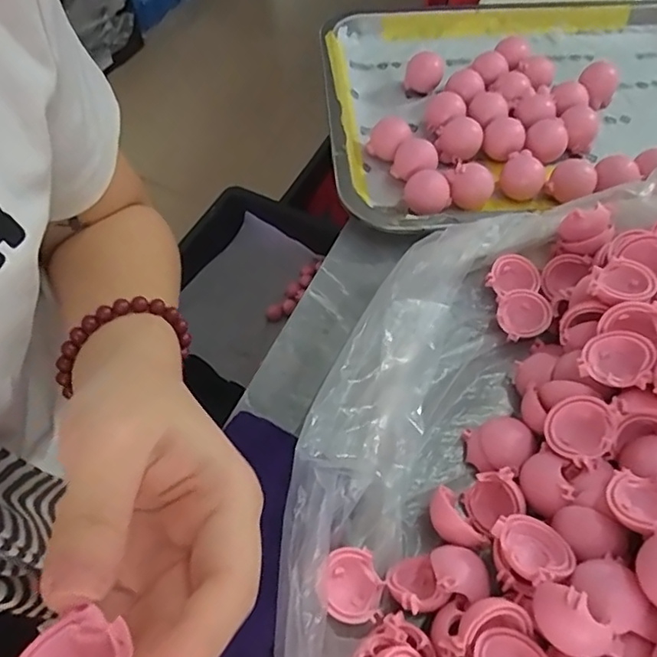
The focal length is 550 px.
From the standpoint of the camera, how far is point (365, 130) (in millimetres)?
418

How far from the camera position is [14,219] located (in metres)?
0.223

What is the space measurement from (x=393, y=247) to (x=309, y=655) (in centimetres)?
23.7

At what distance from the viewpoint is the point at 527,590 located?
0.729 feet

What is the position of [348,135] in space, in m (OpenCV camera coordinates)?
(0.014, -0.139, 0.395)

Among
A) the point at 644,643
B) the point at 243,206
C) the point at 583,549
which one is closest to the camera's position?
the point at 644,643

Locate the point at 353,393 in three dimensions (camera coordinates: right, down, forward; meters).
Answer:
(0.012, 0.032, 0.268)

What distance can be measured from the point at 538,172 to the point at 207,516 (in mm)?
312

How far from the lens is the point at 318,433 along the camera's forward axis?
252 mm

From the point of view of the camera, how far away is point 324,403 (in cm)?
26.1

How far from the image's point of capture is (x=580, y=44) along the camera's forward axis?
0.477 m

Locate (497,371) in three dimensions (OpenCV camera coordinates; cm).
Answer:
(9.5, 2.4, 30.9)

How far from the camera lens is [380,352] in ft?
0.921

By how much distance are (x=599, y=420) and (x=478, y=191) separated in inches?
7.19

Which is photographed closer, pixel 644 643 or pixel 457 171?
pixel 644 643

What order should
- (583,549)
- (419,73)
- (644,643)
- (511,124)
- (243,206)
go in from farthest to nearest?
(243,206)
(419,73)
(511,124)
(583,549)
(644,643)

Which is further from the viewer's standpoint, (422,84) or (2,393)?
(422,84)

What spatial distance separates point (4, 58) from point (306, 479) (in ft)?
0.657

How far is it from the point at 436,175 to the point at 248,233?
0.836 metres

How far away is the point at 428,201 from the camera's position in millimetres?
368

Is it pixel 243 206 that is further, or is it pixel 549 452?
pixel 243 206

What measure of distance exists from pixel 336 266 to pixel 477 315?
0.092m

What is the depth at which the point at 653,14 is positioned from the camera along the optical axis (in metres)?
0.504
